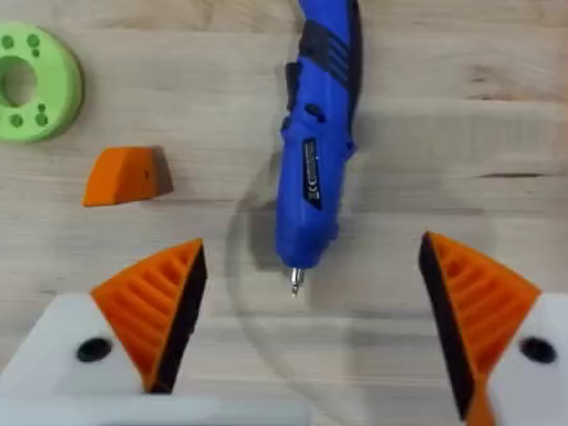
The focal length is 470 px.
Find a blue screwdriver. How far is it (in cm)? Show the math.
Position in the image: (324, 75)
Edges: (284, 145), (355, 149)
Size in the image = √((355 − 284)² + (149 − 145)²) = 71 px
Physical size ≈ 5.3 cm
Distance from the camera = focal length × physical size / size in the image = 470 × 5.3 / 71 = 35.1 cm
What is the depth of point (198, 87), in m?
0.372
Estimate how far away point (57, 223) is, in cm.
38.5
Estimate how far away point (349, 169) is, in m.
0.378
